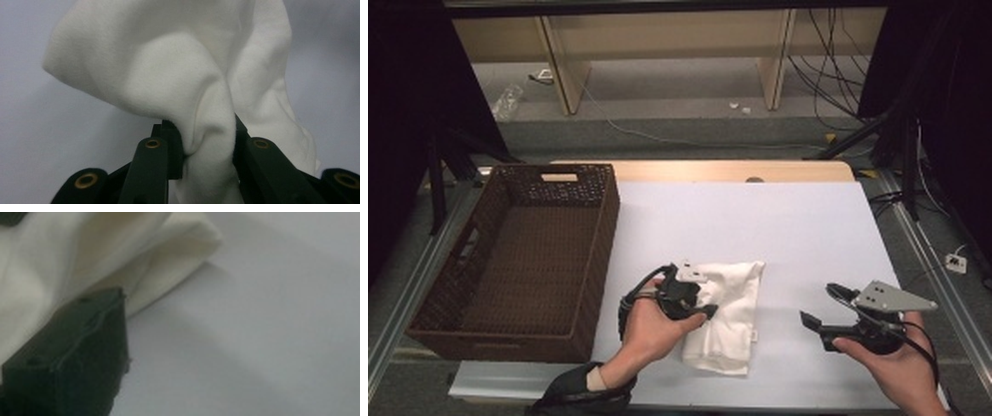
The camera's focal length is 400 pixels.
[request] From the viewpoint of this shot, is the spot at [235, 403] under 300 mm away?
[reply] Yes
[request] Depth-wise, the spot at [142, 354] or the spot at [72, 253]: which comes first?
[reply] The spot at [72, 253]
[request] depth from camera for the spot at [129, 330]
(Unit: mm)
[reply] 223 mm
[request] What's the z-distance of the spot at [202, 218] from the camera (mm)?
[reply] 236 mm
